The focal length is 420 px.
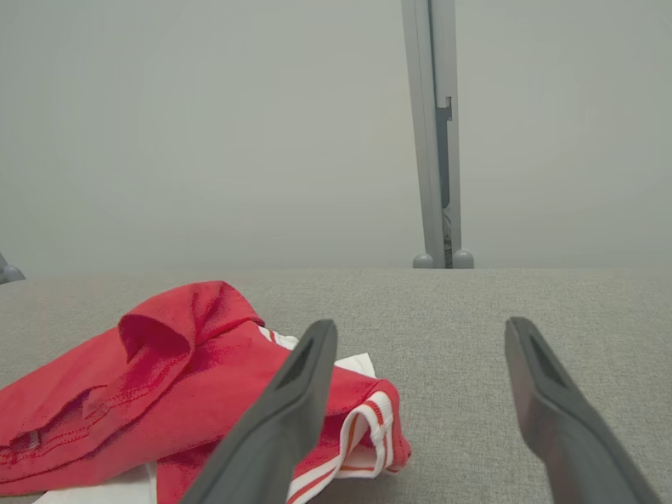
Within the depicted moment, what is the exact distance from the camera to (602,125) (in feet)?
1.89

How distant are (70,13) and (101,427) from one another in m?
0.74

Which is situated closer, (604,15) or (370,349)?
(370,349)

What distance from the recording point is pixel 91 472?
266mm

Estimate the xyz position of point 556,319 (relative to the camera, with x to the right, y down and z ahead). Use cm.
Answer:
(18.8, 5.6, 32.9)

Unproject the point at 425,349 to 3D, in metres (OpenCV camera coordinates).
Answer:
(0.070, 0.077, 0.323)

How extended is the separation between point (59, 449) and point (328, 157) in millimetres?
560

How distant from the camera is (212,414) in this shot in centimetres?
21.8

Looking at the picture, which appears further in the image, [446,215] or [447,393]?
[446,215]

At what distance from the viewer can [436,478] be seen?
0.22 meters

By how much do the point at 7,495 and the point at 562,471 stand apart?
34.7cm

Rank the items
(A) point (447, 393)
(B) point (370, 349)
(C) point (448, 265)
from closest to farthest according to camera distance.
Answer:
(A) point (447, 393), (B) point (370, 349), (C) point (448, 265)

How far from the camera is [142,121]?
0.81m

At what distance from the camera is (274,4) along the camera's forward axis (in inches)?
25.84

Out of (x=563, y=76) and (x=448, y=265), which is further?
(x=448, y=265)

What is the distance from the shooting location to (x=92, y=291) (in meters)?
0.56

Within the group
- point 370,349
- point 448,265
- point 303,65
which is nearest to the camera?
point 370,349

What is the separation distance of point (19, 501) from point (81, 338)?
0.613 feet

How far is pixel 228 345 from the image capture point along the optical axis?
0.28 metres

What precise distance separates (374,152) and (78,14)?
1.660ft

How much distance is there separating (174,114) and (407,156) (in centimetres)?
40.0

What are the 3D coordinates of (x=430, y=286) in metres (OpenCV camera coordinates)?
(0.096, 0.034, 0.422)

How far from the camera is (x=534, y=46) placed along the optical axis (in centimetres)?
56.7
